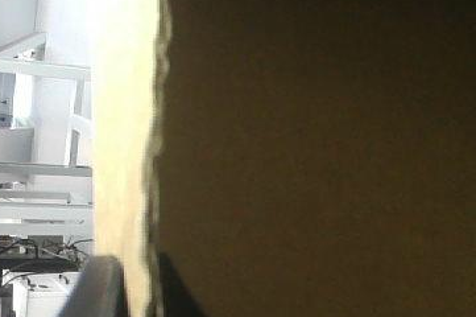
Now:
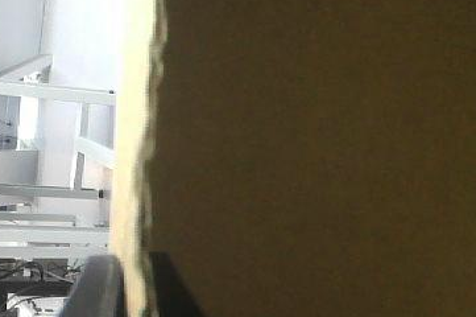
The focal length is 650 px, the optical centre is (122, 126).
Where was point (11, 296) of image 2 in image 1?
[5, 272]
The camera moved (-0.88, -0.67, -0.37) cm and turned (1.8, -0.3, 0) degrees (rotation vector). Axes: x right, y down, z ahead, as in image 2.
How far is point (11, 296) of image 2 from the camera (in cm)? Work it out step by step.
Match in image 1: (5, 272)
Lens distortion: small
With the camera's turn undone = (5, 272) rotated by (-1.8, 0.3, 0) degrees = (8, 293)
Disparity in x = 8 − 11 = -3 px, too small to triangulate
Estimated depth ≈ 271.3 cm
